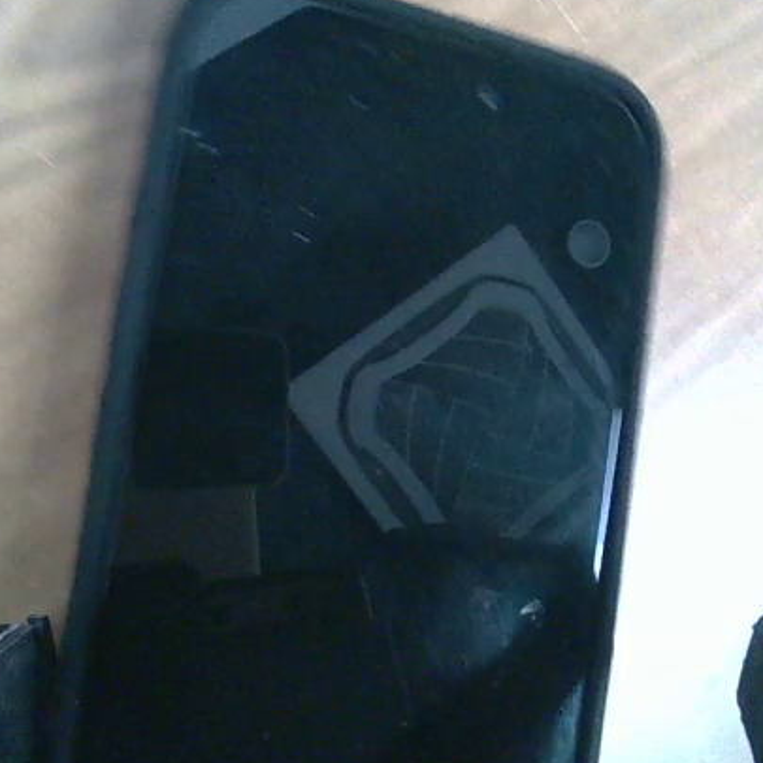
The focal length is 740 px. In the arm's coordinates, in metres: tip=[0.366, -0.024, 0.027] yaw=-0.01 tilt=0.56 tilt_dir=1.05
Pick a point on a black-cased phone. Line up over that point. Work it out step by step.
Black-cased phone: at (373, 411)
Where the gripper would land: (370, 642)
Error right in the image ≈ 0.002 m
Error up in the image ≈ 0.033 m
Image right, in the arm's axes = (cos(yaw), sin(yaw)) = (cos(-0.01), sin(-0.01)) = (1.000, -0.010)
Image up, in the arm's axes = (-sin(yaw), cos(yaw)) = (0.010, 1.000)
Move = error right × image right + error up × image up = 0.002 × (1.000, -0.010) + 0.033 × (0.010, 1.000) = (0.002, 0.033) m
Target = tip + move = (0.366, -0.024) + (0.002, 0.033) = (0.368, 0.009) m
Distance to move = √(0.002² + 0.033²) = 0.033 m
Lined up already (within 0.02 m)? 0.033 ≥ 0.02, so no
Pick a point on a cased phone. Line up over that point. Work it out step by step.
Cased phone: at (394, 300)
Where the gripper would land: (370, 642)
Error right in the image ≈ 0.005 m
Error up in the image ≈ 0.049 m
Image right, in the arm's axes = (cos(yaw), sin(yaw)) = (cos(-0.01), sin(-0.01)) = (1.000, -0.010)
Image up, in the arm's axes = (-sin(yaw), cos(yaw)) = (0.010, 1.000)
Move = error right × image right + error up × image up = 0.005 × (1.000, -0.010) + 0.049 × (0.010, 1.000) = (0.005, 0.049) m
Target = tip + move = (0.366, -0.024) + (0.005, 0.049) = (0.371, 0.025) m
Distance to move = √(0.005² + 0.049²) = 0.049 m
Lined up already (within 0.02 m)? 0.049 ≥ 0.02, so no
